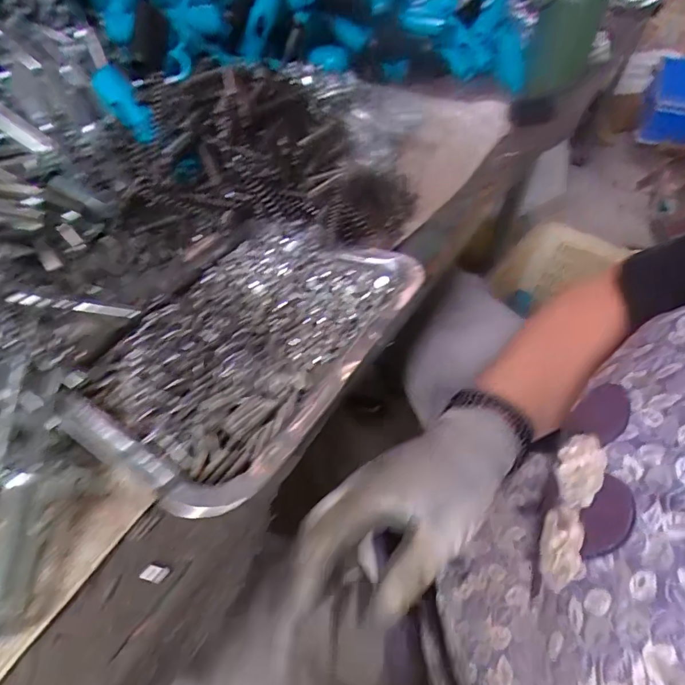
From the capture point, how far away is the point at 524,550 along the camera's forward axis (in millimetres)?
291

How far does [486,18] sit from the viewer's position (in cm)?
84.4

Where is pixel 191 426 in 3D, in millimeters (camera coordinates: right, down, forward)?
(-91, 51, 266)

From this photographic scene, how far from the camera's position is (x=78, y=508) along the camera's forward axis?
0.249 metres

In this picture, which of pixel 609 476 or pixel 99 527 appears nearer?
pixel 609 476

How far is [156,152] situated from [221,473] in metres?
0.281

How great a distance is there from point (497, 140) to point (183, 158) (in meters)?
0.457

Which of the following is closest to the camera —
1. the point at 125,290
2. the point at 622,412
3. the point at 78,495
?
the point at 622,412

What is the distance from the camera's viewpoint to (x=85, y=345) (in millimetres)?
304

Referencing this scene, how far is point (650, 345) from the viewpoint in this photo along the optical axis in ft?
0.829

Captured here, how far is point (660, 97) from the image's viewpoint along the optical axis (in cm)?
174.0

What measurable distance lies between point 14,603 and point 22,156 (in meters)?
0.360

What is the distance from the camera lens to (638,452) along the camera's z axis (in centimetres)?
20.9

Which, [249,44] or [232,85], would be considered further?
[249,44]

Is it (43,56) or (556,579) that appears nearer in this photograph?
(556,579)

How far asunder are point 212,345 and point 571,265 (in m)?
1.075

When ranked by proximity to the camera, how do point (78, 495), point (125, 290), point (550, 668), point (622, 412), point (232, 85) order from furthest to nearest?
point (232, 85)
point (125, 290)
point (78, 495)
point (622, 412)
point (550, 668)

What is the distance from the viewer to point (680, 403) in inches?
8.08

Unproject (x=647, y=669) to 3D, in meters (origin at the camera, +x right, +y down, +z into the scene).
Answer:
(0.112, 0.121, 0.162)

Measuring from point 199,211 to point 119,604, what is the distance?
0.297 m

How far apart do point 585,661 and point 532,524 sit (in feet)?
0.409

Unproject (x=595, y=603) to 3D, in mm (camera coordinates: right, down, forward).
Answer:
(110, 113, 191)

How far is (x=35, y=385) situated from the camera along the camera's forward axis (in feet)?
0.885
